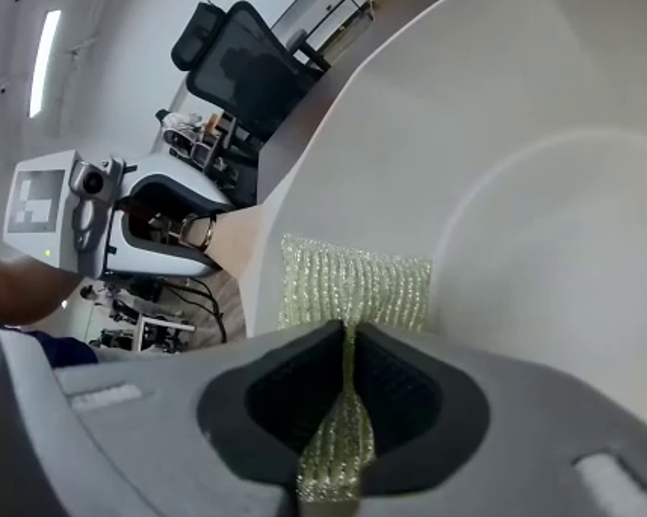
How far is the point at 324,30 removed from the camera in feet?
7.388

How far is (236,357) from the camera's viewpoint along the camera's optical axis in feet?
0.253

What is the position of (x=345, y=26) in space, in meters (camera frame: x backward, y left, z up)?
(-2.218, -0.246, 3.233)

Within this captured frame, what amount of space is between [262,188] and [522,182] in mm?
424

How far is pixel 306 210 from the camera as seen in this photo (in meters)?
0.129

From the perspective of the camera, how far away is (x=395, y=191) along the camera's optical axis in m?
0.130

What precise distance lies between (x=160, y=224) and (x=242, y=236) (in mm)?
109

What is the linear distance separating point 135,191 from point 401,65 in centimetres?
22.0

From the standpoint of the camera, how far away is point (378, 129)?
11.8 cm

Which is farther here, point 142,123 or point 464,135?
point 142,123

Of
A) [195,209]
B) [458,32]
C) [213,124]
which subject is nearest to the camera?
[458,32]

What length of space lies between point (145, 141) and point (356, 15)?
404.1 centimetres

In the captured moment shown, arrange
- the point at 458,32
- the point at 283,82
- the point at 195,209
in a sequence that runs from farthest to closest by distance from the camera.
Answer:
the point at 283,82
the point at 195,209
the point at 458,32

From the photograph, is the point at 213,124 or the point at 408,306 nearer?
the point at 408,306

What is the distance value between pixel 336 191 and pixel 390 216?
3.7 centimetres

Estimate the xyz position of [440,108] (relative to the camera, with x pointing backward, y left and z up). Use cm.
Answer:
(-10.7, -7.0, 8.8)

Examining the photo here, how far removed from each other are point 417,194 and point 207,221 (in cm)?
15.5

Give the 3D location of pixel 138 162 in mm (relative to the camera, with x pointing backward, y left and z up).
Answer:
(-157, 160, 73)

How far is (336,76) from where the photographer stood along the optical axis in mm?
336

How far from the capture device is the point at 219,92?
0.937m

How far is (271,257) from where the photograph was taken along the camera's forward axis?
0.432 ft

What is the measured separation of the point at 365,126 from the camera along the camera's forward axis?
0.117m

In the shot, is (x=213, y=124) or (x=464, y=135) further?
(x=213, y=124)
